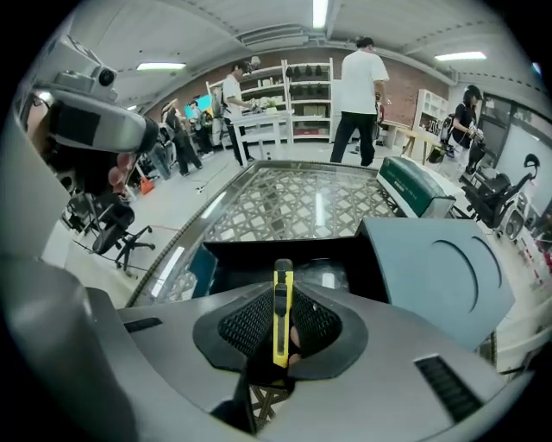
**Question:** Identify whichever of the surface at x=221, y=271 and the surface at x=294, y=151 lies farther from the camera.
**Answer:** the surface at x=294, y=151

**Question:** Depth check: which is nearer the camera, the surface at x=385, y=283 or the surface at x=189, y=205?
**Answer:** the surface at x=385, y=283

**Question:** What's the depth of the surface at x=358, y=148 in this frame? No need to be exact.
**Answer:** roughly 8 feet

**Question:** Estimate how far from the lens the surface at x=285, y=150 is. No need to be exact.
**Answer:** roughly 9 feet

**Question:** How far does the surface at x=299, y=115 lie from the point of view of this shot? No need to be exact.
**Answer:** roughly 9 feet

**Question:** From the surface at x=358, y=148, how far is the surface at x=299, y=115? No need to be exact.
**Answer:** roughly 5 feet

